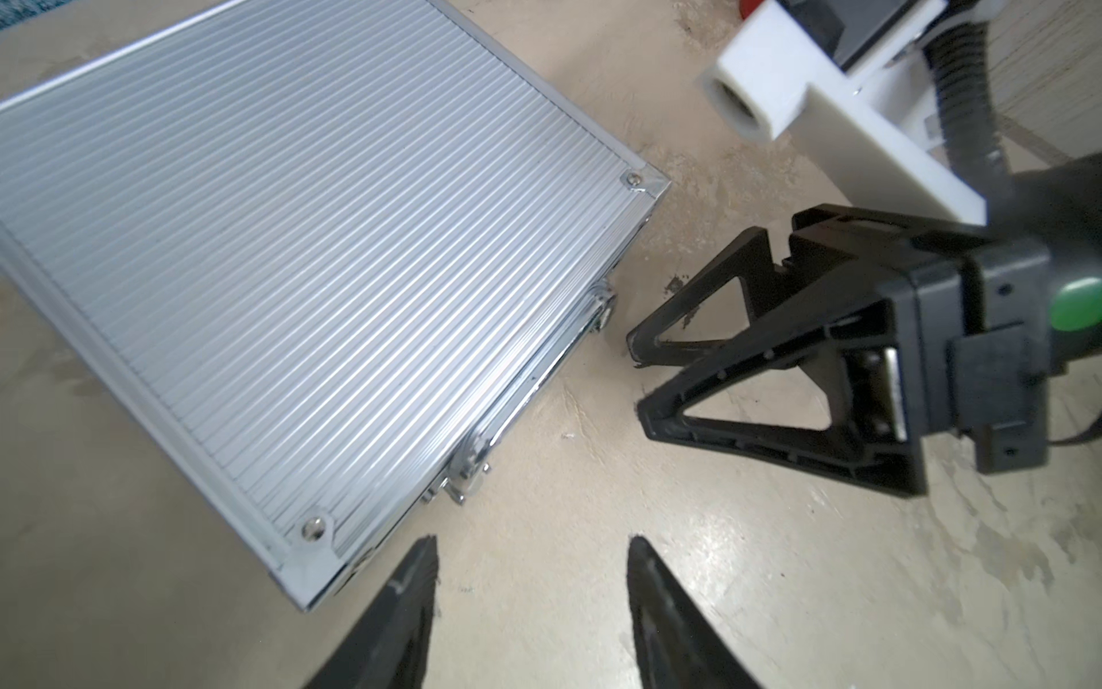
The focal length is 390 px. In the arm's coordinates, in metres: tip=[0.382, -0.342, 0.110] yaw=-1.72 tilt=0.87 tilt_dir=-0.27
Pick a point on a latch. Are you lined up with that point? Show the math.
Latch: at (470, 471)
Where the gripper would land if lowered vertically: (510, 532)
Error right in the image ≈ -0.018 m
Error up in the image ≈ 0.022 m
Image right, in the arm's axes = (cos(yaw), sin(yaw)) = (cos(-1.72), sin(-1.72)) = (-0.149, -0.989)
Image up, in the arm's axes = (-sin(yaw), cos(yaw)) = (0.989, -0.149)
Move = error right × image right + error up × image up = -0.018 × (-0.149, -0.989) + 0.022 × (0.989, -0.149) = (0.024, 0.015) m
Goal = tip + move = (0.382, -0.342) + (0.024, 0.015) = (0.406, -0.327) m
Length of the move = √(0.024² + 0.015²) = 0.028 m
Lined up (within 0.02 m)? 0.028 ≥ 0.02, so no
